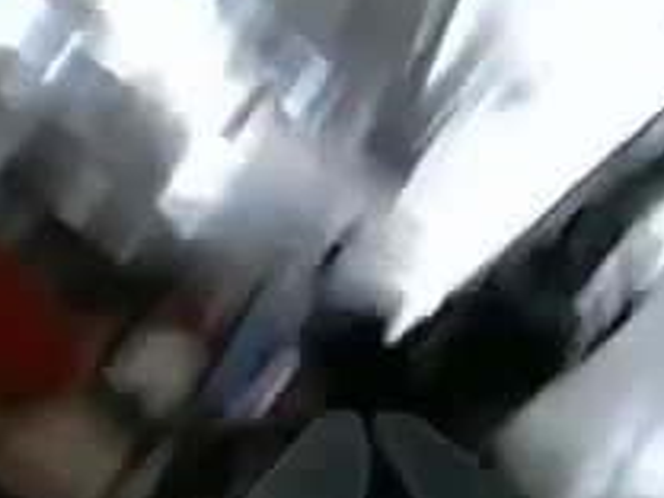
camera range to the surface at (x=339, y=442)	9 centimetres
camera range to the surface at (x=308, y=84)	332 centimetres
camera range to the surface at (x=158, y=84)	334 centimetres
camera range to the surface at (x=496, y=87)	311 centimetres
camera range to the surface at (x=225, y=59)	332 centimetres
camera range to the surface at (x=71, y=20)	333 centimetres
